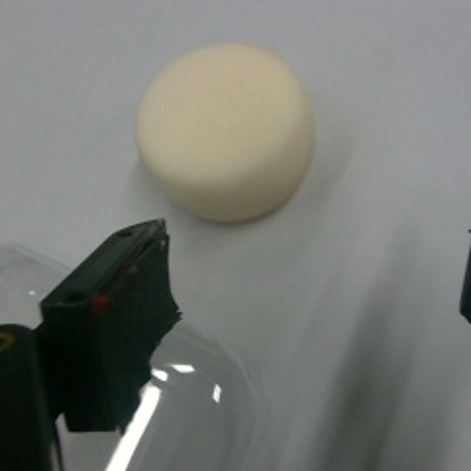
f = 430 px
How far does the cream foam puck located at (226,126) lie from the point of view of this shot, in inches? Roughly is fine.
6 inches
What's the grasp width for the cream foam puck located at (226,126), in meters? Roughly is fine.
0.06 meters
